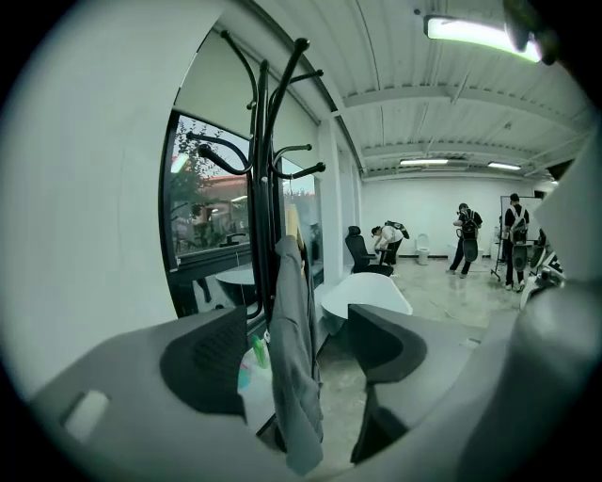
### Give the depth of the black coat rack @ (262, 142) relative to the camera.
The camera is 235 millimetres from the black coat rack @ (262, 142).

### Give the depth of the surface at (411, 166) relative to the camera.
The camera is 3098 millimetres from the surface at (411, 166).

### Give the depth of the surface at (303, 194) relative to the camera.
The camera is 1441 millimetres from the surface at (303, 194).

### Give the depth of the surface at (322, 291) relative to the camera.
The camera is 1601 millimetres from the surface at (322, 291).

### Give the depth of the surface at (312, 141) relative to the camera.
The camera is 1431 millimetres from the surface at (312, 141).

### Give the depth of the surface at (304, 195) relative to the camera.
The camera is 1463 millimetres from the surface at (304, 195).

